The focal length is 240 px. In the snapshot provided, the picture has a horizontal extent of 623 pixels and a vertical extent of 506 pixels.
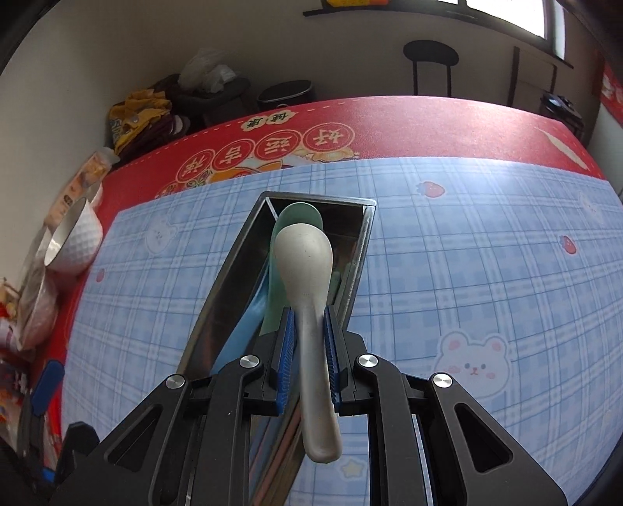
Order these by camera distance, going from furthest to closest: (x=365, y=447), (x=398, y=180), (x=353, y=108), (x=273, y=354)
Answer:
(x=353, y=108), (x=398, y=180), (x=365, y=447), (x=273, y=354)

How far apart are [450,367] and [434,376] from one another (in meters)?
0.09

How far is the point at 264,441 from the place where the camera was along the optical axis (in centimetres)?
12.9

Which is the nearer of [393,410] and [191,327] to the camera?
[393,410]

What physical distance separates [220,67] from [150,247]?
84.0 centimetres

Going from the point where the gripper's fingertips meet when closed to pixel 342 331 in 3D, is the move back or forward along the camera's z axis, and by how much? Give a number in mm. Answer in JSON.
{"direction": "back", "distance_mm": 32}

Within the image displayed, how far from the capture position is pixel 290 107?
38.5 cm

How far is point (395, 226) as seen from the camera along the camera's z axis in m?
0.20

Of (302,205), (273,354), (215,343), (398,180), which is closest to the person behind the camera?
(273,354)

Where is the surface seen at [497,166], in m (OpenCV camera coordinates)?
(0.237, -0.115, 0.214)

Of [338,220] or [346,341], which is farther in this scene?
[338,220]

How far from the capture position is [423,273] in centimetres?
17.4

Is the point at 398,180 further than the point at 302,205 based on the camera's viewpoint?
Yes

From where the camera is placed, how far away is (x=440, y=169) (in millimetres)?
228

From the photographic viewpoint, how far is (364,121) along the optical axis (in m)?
0.31

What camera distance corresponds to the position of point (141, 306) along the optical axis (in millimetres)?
218

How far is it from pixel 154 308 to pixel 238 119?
38.7 cm

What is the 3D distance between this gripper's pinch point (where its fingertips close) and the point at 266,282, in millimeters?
55

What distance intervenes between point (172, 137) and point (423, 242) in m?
0.77

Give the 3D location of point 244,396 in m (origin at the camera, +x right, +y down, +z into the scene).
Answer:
(-0.020, 0.045, 0.067)

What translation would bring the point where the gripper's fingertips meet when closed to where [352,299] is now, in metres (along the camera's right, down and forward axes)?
(0.025, -0.013, 0.007)

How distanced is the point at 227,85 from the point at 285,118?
637mm

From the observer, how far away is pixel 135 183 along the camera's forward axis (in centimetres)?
38.8

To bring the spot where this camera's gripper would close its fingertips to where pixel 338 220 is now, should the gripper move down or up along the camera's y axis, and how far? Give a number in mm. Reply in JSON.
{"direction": "up", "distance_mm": 67}

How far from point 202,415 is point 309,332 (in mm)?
62

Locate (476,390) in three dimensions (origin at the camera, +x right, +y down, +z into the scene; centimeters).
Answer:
(11.8, 9.2, 11.7)

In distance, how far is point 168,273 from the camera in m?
0.23
